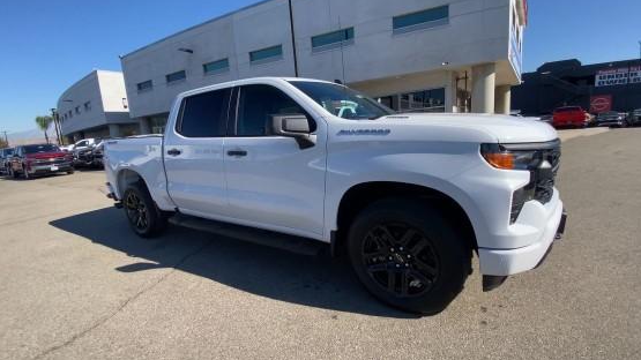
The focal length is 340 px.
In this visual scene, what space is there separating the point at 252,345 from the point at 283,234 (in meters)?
1.21

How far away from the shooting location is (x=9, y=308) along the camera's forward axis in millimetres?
3145

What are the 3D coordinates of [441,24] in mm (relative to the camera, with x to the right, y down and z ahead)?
(5791, -7441, 16479)

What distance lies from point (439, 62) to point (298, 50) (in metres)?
8.31

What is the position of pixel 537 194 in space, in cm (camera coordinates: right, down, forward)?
(157, 10, 252)

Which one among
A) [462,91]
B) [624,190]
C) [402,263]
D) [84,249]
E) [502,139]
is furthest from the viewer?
[462,91]

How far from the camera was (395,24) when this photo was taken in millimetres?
17618

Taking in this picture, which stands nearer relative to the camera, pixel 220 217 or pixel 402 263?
pixel 402 263

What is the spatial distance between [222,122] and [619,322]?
378cm

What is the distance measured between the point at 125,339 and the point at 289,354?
1.29 metres

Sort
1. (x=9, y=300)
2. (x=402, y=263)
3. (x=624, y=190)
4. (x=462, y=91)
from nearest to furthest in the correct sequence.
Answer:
(x=402, y=263) < (x=9, y=300) < (x=624, y=190) < (x=462, y=91)

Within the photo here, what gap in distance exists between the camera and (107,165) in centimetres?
532

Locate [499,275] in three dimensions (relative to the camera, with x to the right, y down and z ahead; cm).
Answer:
(121, 65, 237)

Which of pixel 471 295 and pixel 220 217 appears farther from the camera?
pixel 220 217

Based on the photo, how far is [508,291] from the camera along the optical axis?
2.97m

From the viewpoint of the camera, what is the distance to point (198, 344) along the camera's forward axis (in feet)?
8.12

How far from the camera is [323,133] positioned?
2.87m

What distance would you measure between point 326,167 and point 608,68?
169ft

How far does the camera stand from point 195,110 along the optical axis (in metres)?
4.08

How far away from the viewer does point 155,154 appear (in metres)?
4.42

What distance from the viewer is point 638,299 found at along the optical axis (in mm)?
2718

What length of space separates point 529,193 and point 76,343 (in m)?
3.47
